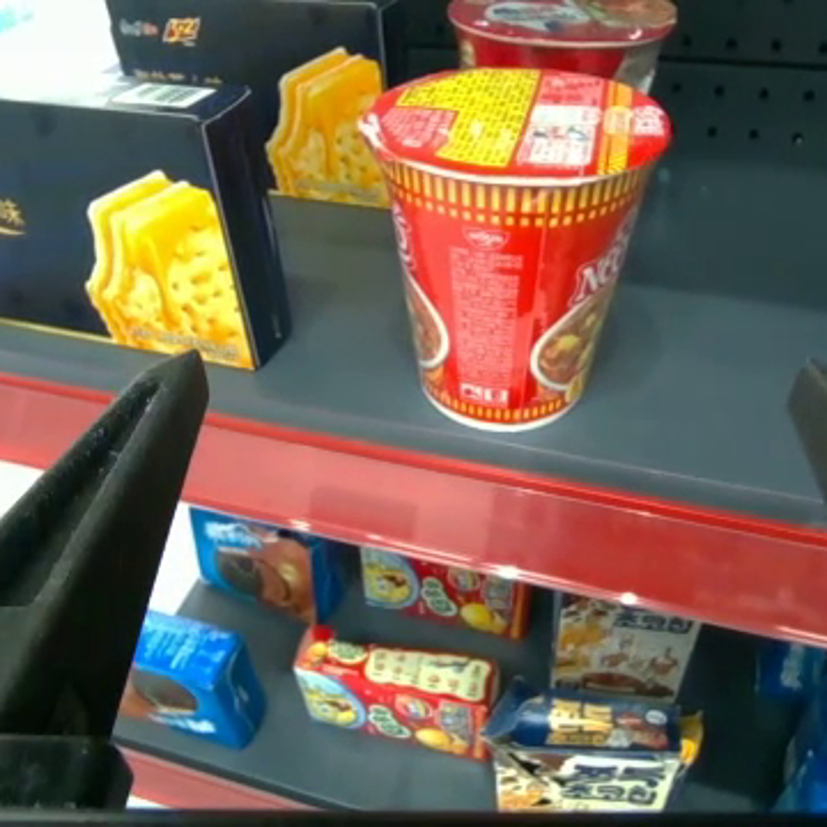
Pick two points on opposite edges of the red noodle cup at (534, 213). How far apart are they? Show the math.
Physical span ≈ 11.2 cm
Edge pixels: (501, 71), (578, 395)
Span in pixels = sqrt((578 - 501)^2 + (395 - 71)^2) = 333 px
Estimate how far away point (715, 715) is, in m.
0.58
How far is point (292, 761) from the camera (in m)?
0.56
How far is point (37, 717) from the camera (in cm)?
7.2
